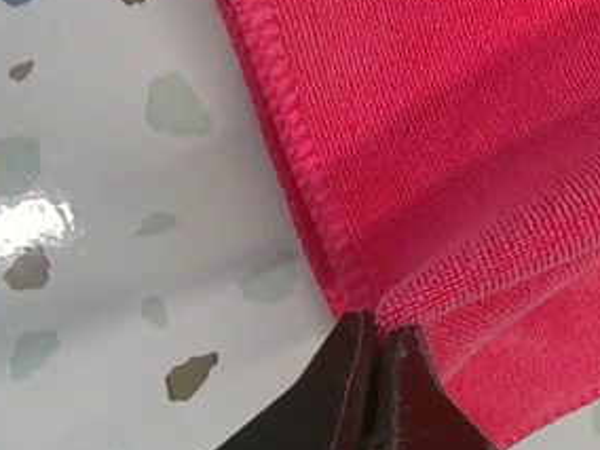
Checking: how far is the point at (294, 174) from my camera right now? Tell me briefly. From the lens, the point at (294, 174) is about 17.0 cm away.
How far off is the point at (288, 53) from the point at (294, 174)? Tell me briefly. The point at (294, 174) and the point at (288, 53) are 2.5 cm apart.
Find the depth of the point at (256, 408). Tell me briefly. From the viewpoint of this photo, the point at (256, 408) is 21.1 cm away.
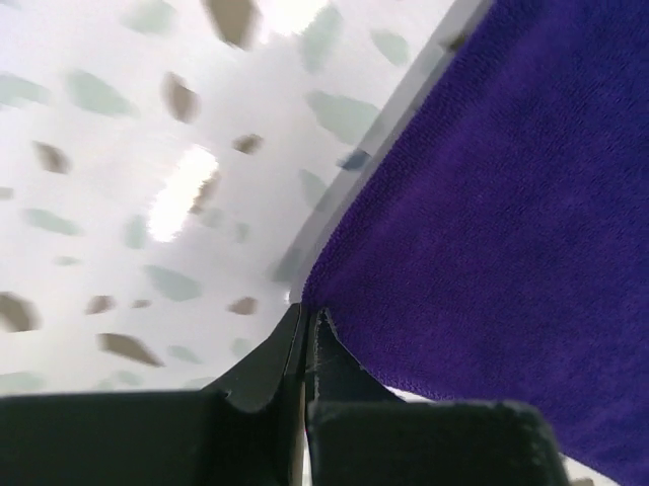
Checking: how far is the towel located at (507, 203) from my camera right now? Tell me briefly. From the lens, the towel located at (507, 203) is about 15.0 cm away.
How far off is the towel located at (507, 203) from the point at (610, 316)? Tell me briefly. The point at (610, 316) and the towel located at (507, 203) are 8.0 cm apart.
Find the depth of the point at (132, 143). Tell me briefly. From the viewpoint of this photo, the point at (132, 143) is 13.2 cm away.
